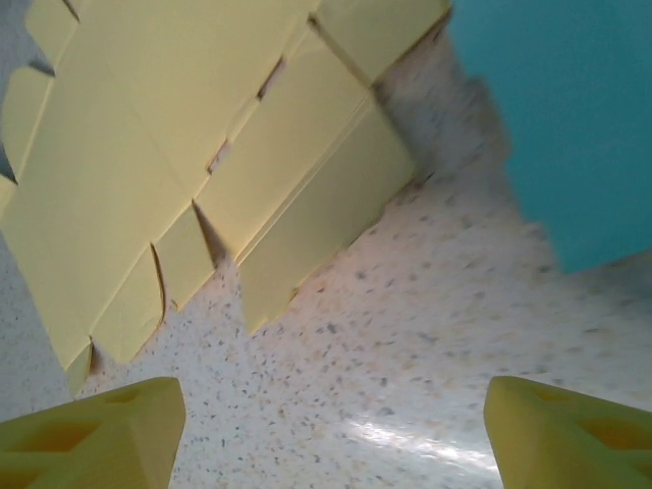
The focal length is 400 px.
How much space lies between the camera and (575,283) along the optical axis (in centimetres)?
11.8

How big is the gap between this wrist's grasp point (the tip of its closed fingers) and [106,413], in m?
0.047

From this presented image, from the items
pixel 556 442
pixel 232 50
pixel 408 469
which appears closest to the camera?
pixel 556 442

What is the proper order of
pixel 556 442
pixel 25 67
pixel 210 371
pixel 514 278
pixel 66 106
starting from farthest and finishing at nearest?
pixel 25 67 > pixel 66 106 > pixel 210 371 > pixel 514 278 > pixel 556 442

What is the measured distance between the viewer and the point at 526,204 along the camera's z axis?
10.8cm

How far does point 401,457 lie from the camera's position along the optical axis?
0.153 metres

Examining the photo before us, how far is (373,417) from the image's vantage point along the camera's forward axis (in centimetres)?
15.8

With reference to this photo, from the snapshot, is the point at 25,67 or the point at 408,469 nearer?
the point at 408,469

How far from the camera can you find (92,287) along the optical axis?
26.0 cm

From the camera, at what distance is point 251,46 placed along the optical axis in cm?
17.5

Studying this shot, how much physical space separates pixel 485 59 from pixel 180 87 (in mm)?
151

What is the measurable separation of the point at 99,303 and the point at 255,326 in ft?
0.440

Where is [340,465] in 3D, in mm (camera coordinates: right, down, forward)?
(6, 92, 168)

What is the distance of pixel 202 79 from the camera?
192mm

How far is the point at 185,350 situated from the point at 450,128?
0.173 m

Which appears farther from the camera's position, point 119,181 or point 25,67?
point 25,67

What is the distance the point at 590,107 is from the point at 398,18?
71 mm

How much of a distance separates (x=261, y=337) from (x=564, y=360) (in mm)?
122

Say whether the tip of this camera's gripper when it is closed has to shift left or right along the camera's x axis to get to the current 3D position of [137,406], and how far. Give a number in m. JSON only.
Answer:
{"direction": "left", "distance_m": 0.038}

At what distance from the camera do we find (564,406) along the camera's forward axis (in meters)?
0.073

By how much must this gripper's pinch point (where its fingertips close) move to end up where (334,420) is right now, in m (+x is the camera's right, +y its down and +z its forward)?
(0.002, 0.038, 0.075)

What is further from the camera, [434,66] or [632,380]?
[434,66]

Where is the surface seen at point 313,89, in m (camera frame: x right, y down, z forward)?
(-0.006, -0.064, 0.160)

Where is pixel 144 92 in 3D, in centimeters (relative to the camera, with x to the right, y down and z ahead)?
(-10.0, -8.5, 21.6)

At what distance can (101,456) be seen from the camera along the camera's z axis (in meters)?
0.063

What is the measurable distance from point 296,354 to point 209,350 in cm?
5.7

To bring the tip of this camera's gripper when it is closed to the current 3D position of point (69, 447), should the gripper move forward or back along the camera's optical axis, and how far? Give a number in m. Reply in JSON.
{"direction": "back", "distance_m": 0.021}
